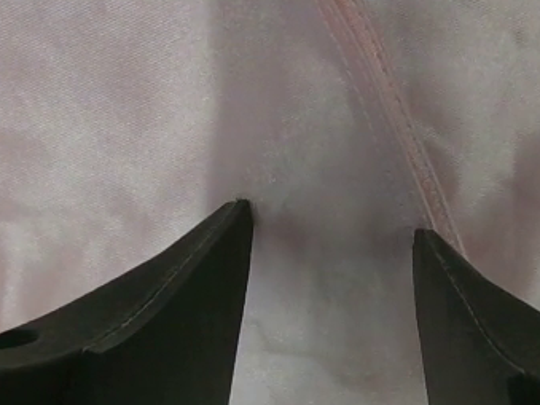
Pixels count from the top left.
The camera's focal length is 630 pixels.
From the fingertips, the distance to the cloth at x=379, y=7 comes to 2.2 inches.
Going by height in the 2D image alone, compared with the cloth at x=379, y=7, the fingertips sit lower.
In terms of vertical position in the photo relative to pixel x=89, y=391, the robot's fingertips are further up.
